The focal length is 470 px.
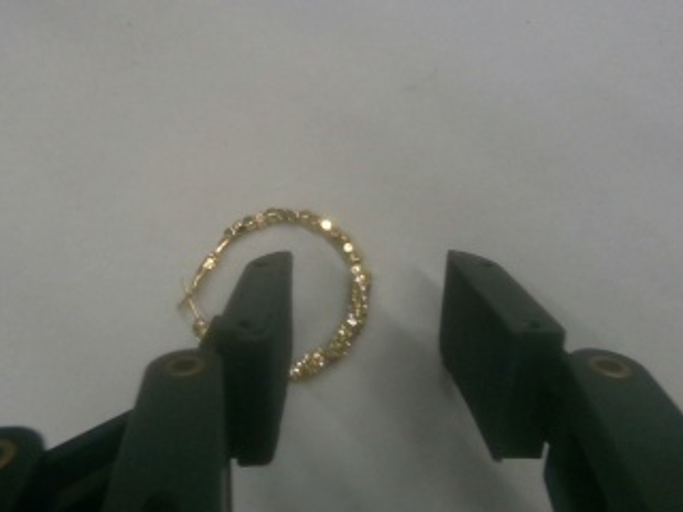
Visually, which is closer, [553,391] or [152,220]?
[553,391]

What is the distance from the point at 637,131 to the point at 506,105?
3.7 centimetres

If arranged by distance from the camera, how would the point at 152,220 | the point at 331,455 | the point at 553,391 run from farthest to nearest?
the point at 152,220 > the point at 331,455 > the point at 553,391

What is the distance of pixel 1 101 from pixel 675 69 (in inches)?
8.21

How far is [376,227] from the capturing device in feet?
0.414

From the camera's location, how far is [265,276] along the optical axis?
3.38 inches

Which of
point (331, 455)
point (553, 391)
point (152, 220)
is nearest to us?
point (553, 391)

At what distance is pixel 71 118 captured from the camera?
13.9cm

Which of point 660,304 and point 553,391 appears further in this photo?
point 660,304

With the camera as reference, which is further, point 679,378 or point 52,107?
point 52,107

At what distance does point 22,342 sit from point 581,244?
0.148 metres

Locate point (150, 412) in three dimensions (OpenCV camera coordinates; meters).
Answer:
(-0.023, 0.019, 0.056)

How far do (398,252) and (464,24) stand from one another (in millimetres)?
82

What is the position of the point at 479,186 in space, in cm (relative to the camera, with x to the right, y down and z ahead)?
(3.8, -1.9, 13.0)

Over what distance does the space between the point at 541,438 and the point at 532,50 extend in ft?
0.399

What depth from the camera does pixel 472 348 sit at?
82 millimetres

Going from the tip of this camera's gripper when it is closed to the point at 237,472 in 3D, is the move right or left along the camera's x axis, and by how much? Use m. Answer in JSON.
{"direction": "left", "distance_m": 0.029}

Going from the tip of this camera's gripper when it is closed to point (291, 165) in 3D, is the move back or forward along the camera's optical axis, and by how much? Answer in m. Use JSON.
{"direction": "forward", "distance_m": 0.020}

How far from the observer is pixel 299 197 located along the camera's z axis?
5.08 inches

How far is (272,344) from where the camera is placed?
69 mm

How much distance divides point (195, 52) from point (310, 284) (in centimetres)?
8.7

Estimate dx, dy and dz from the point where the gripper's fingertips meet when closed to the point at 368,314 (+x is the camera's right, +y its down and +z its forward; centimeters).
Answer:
(0.2, 0.8, 0.5)

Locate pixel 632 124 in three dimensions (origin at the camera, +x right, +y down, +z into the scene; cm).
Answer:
(8.5, -3.8, 13.7)

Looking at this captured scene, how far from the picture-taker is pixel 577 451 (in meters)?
0.064

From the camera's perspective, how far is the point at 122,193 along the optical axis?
130 millimetres

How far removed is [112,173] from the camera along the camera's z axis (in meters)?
0.132

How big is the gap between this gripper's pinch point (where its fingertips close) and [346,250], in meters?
0.014
